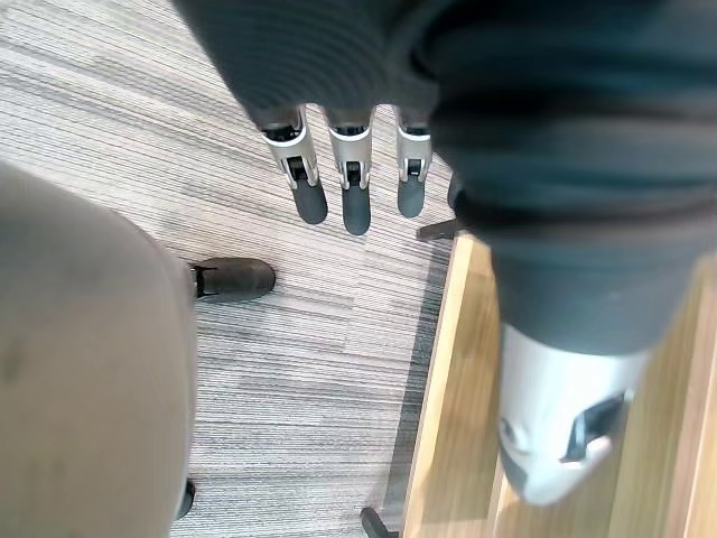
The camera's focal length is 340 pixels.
camera-to-spot at (542, 135) distance	5 centimeters
the spot at (84, 155) → the spot at (213, 507) length	53 centimeters
less depth (the spot at (213, 507) vs the spot at (115, 256))	the spot at (115, 256)
less depth (the spot at (546, 100) vs the spot at (627, 399))	the spot at (546, 100)
the spot at (226, 57) camera depth	7 centimeters
camera range to the spot at (84, 155)	44 centimeters
